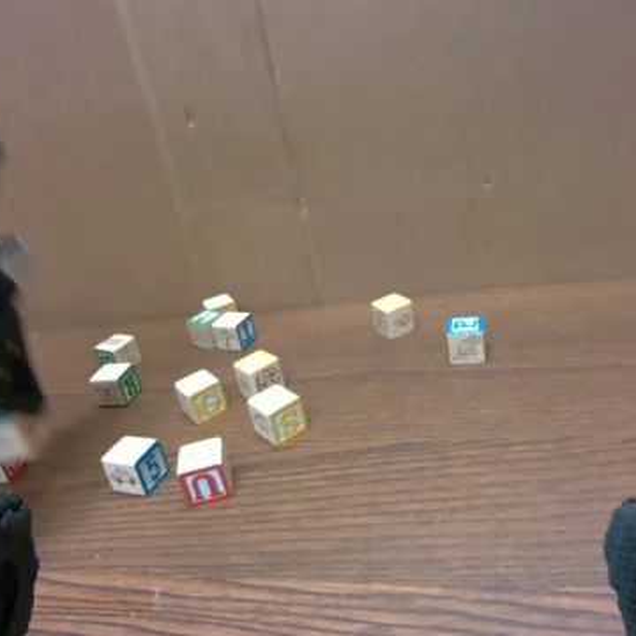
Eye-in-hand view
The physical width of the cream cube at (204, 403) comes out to 3.4 centimeters.
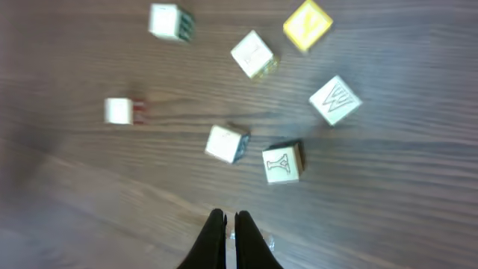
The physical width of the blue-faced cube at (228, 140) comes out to 4.0 centimeters.
